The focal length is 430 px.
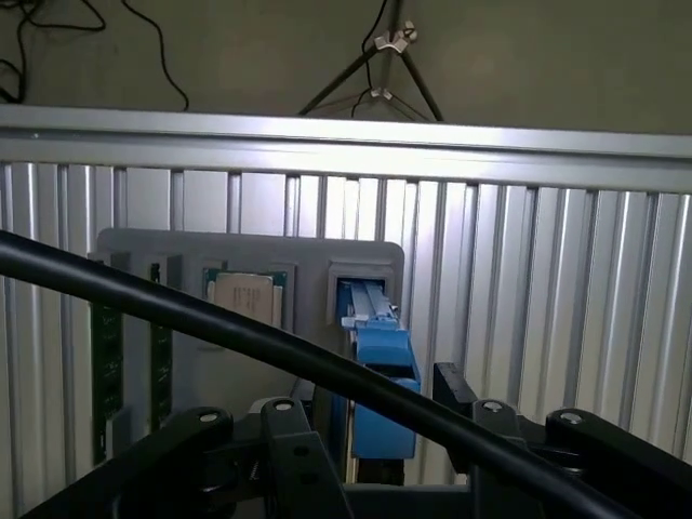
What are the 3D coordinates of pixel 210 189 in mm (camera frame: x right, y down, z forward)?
(-91, -50, 287)

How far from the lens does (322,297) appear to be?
0.283 metres

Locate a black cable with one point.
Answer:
(216, 324)

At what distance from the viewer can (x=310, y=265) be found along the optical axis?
28.3 centimetres

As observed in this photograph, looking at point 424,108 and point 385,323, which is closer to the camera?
point 385,323

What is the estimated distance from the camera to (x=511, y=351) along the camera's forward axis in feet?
0.969

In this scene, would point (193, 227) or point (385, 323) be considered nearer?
point (385, 323)

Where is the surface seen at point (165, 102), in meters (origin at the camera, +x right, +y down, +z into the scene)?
(-0.471, -0.425, 1.107)

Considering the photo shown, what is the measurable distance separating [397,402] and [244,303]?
20.5 centimetres

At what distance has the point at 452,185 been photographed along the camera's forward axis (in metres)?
0.286

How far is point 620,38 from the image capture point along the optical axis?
1.108 metres

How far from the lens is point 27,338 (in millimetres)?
300

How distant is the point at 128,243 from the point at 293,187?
11.7 cm

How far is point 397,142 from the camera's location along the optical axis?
28.4cm

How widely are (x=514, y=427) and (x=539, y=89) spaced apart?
1.225 m

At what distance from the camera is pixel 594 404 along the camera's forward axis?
11.68 inches

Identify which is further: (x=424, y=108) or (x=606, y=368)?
(x=424, y=108)

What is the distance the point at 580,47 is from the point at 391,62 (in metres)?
0.521
